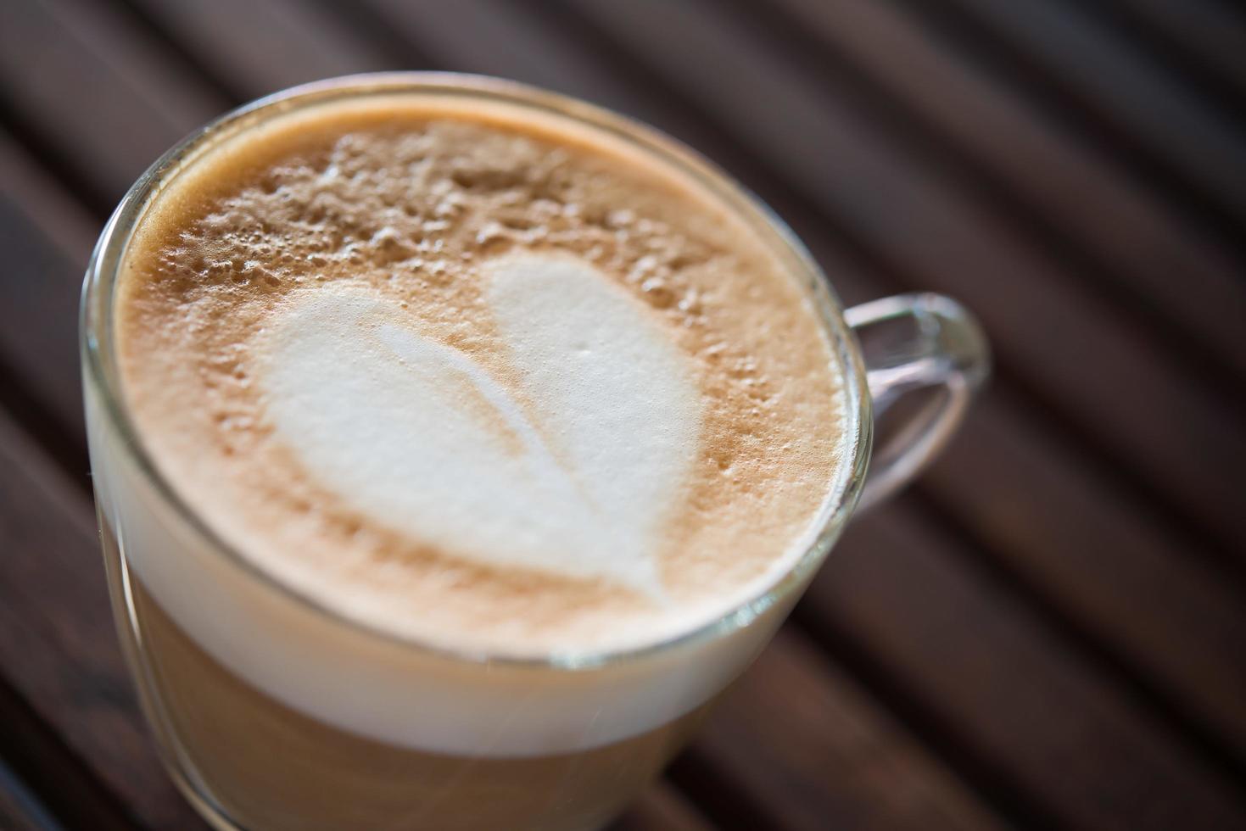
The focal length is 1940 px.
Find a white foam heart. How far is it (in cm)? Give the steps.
Location: (488, 434)
Edge pixels: (260, 374), (690, 456)
Apparent span = sqrt((690 - 260)^2 + (456 - 374)^2) = 438 px
Physical span: about 4.6 cm
Depth = focal length * physical span / apparent span = 1940 * 4.6 / 438 = 20.4 cm
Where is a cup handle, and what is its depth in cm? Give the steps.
Location: (908, 368)
Edge pixels: (894, 493), (929, 293)
Apparent span = sqrt((929 - 894)^2 + (493 - 293)^2) = 203 px
Physical span: about 2.7 cm
Depth = focal length * physical span / apparent span = 1940 * 2.7 / 203 = 25.8 cm
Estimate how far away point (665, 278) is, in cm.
23.2
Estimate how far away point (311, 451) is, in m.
0.20
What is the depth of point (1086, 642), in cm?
27.0
